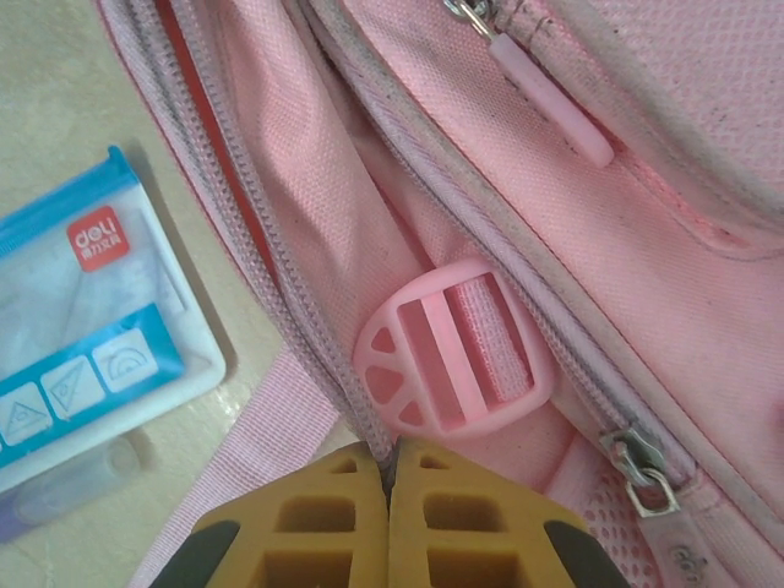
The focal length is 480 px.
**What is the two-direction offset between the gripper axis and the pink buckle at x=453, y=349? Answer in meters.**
right: 0.012 meters, up: 0.021 meters

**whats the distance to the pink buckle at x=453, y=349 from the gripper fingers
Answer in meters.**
0.026 meters

